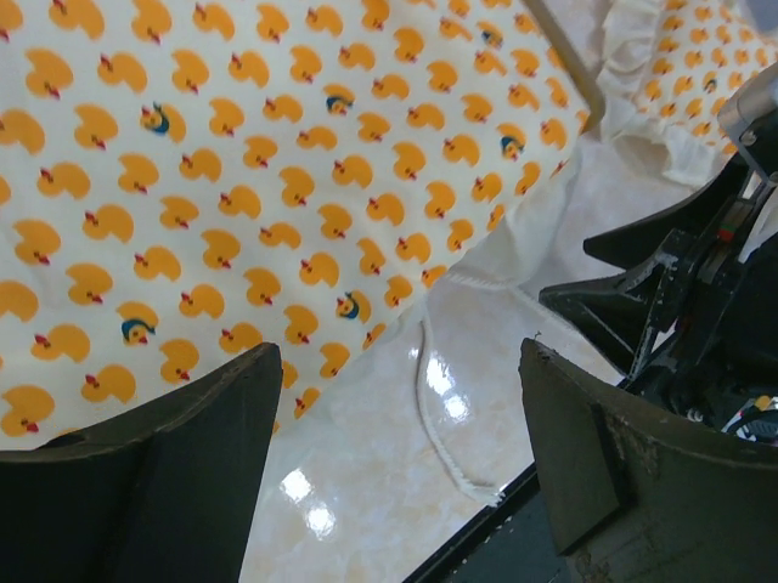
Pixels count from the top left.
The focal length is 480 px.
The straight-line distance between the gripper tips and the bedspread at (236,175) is 102 mm.
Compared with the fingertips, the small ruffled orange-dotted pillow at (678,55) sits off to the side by 228 mm right.
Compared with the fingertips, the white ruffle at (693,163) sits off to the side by 267 mm right.
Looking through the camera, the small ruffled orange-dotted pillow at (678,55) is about 384 mm away.
